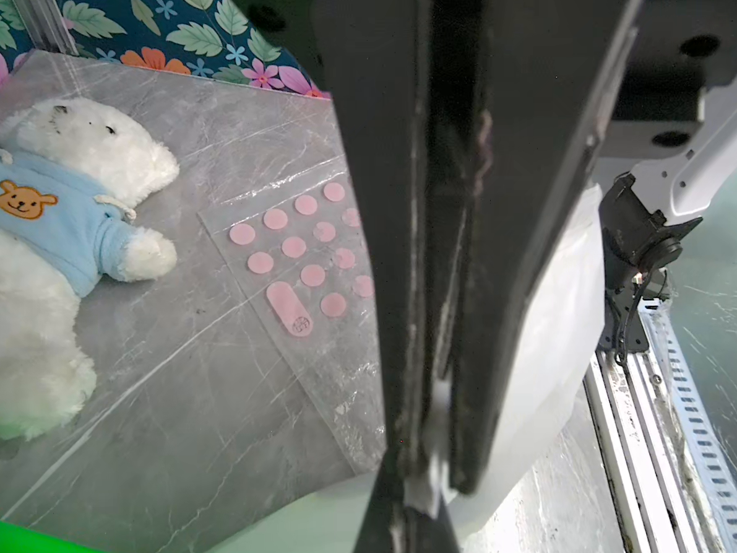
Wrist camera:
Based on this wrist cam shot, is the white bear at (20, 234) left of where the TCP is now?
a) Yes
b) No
a) Yes
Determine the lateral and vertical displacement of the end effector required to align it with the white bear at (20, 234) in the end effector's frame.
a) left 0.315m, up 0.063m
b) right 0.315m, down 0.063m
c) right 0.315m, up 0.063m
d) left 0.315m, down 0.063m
d) left 0.315m, down 0.063m
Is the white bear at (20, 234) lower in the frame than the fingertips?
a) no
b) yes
a) no
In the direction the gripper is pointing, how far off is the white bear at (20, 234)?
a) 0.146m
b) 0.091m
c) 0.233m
c) 0.233m
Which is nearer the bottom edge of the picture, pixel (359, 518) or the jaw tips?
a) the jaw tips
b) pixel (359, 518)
b) pixel (359, 518)
